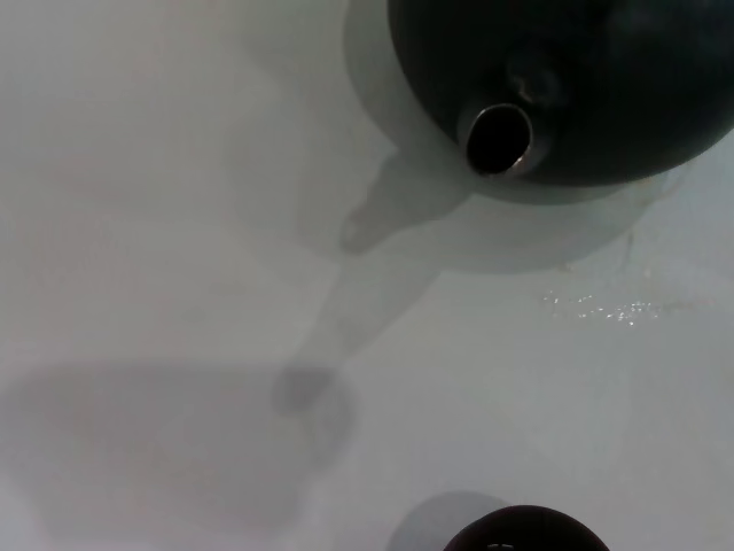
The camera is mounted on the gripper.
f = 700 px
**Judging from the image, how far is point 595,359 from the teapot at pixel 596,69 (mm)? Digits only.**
97

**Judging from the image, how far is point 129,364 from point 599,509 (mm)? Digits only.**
146

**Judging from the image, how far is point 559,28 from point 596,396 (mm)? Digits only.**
114

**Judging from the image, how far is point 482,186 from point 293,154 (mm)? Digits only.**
65

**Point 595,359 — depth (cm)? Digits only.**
21.8

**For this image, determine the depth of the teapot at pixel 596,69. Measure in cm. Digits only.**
15.5

